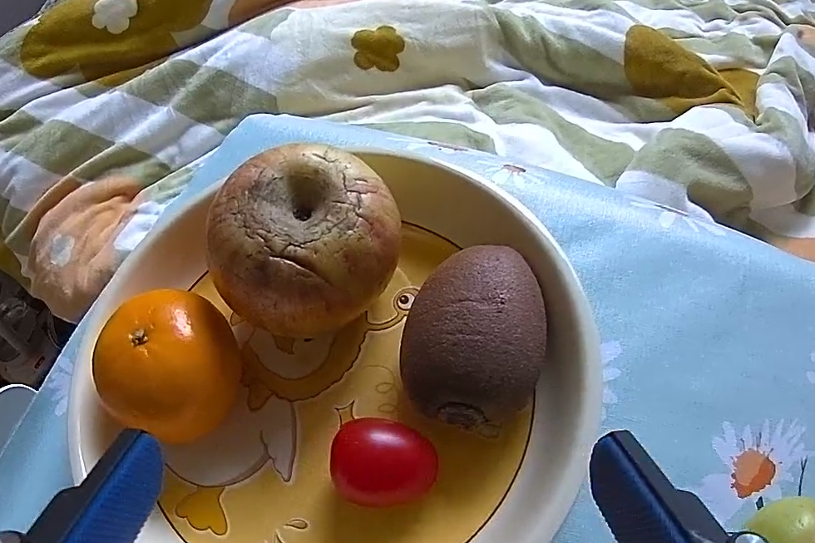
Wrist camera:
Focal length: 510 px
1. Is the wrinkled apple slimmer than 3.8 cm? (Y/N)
N
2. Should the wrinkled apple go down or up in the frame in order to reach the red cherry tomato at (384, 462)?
down
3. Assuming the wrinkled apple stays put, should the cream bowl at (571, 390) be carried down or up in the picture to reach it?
up
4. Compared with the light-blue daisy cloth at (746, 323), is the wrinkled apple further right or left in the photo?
left
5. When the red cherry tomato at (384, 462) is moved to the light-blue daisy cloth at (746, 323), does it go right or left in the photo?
right
